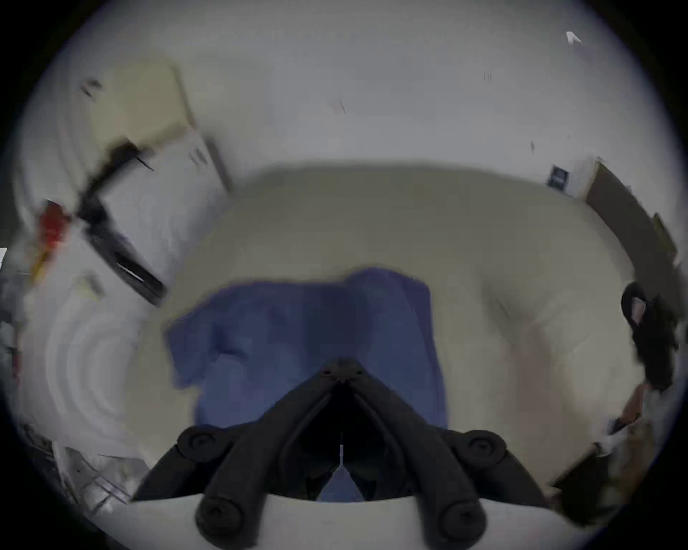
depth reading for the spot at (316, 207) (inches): 22
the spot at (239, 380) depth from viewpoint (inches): 11
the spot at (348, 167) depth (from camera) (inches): 28
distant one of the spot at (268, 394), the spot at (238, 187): spot at (238, 187)
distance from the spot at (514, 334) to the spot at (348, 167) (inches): 29
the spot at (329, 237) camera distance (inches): 18
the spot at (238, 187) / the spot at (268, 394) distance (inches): 30
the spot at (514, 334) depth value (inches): 11
